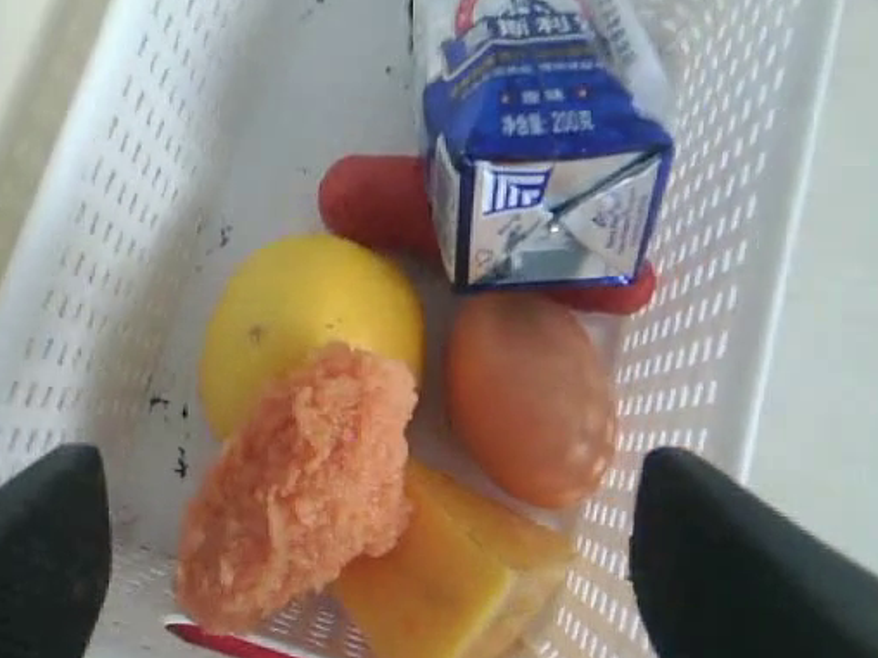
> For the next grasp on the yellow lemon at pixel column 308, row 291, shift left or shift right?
left
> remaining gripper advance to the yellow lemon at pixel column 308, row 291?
8.3 cm
